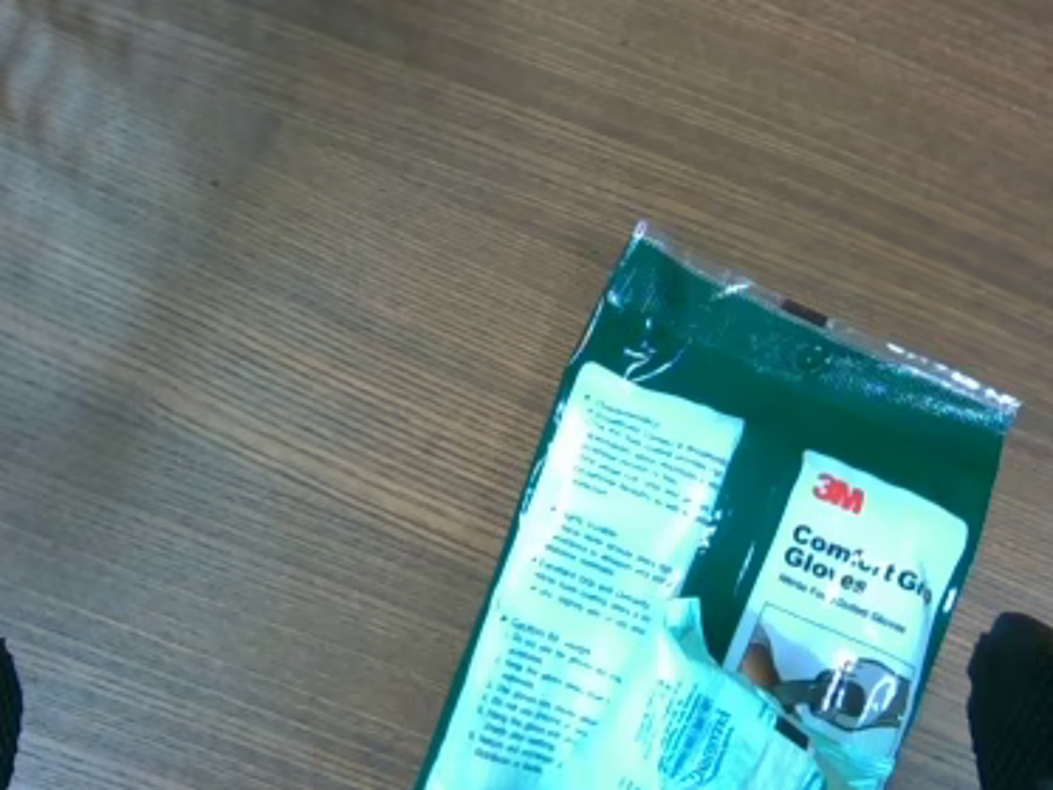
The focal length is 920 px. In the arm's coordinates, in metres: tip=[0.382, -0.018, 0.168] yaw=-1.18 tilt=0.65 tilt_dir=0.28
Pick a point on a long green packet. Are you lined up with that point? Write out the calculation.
Long green packet: pixel (766, 461)
Going straight down, the gripper lands at: (438, 578)
Gap right in the picture ≈ 0.095 m
Gap up in the picture ≈ 0.034 m
Picture right, in the arm's axes = (cos(yaw), sin(yaw)) = (cos(-1.18), sin(-1.18)) = (0.381, -0.925)
Picture up, in the arm's axes = (-sin(yaw), cos(yaw)) = (0.925, 0.381)
Move = gap right × picture right + gap up × picture up = 0.095 × (0.381, -0.925) + 0.034 × (0.925, 0.381) = (0.068, -0.075) m
Goal = tip + move = (0.382, -0.018) + (0.068, -0.075) = (0.450, -0.093) m
Length of the move = √(0.068² + (-0.075)²) = 0.101 m
Lined up (within 0.02 m)? 0.101 ≥ 0.02, so no
